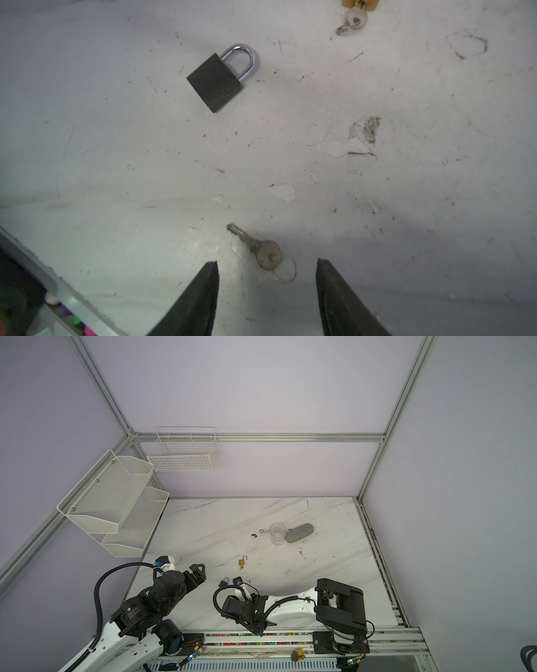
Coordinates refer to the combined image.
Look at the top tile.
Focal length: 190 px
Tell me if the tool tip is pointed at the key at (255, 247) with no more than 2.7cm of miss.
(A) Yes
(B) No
(A)
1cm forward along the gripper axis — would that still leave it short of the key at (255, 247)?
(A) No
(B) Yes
(B)
